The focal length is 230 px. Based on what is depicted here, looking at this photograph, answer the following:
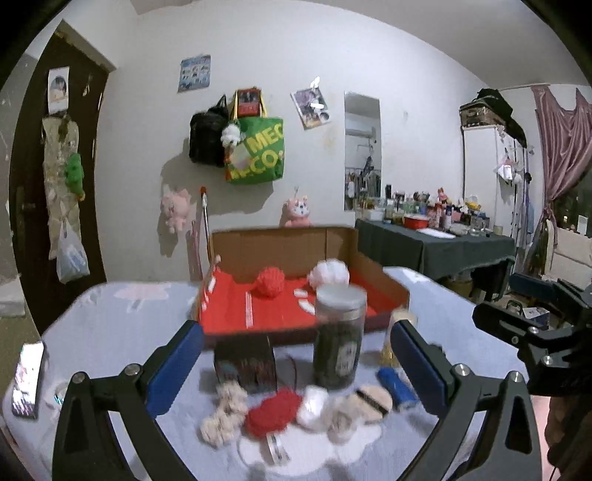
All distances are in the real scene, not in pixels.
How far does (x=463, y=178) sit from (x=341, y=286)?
2257 millimetres

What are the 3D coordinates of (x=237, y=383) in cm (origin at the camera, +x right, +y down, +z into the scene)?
(-6.8, 14.6, 22.8)

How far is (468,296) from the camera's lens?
4.455ft

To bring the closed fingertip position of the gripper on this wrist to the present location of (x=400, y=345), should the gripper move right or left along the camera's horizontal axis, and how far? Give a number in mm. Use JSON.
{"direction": "right", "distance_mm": 50}

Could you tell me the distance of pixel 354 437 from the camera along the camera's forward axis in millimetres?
177

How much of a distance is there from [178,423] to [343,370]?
0.672 ft

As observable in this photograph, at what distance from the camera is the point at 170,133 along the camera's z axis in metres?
1.103

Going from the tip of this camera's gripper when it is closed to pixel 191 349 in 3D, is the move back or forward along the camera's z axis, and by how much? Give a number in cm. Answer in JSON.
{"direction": "back", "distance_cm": 3.8}

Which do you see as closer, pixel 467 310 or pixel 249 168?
pixel 467 310

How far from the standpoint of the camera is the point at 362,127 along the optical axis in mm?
1358

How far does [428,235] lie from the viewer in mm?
1062

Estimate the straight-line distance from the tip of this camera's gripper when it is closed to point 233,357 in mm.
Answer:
137

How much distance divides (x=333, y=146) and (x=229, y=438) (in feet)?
5.033

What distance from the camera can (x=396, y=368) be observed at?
0.902ft

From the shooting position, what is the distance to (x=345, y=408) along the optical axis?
19.6 cm

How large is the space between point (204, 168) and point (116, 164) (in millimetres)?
653

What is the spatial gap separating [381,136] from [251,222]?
111.6 cm

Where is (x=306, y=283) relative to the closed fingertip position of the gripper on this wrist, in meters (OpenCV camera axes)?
(0.025, 0.032, 0.438)

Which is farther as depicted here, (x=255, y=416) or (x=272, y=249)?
(x=272, y=249)

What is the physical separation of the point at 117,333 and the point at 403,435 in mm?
472

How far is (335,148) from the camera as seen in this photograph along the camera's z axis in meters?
1.366

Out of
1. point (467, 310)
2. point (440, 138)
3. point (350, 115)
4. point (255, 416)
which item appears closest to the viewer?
point (255, 416)

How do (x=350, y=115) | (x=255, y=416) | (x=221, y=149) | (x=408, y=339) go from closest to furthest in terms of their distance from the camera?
(x=408, y=339) → (x=255, y=416) → (x=221, y=149) → (x=350, y=115)

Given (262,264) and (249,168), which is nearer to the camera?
(262,264)

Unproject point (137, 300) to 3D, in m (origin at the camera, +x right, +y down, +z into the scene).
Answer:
(-0.376, 0.103, 0.434)

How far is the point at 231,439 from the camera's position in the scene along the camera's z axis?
173 mm

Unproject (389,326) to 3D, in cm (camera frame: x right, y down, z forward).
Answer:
(12.6, 9.5, 28.0)
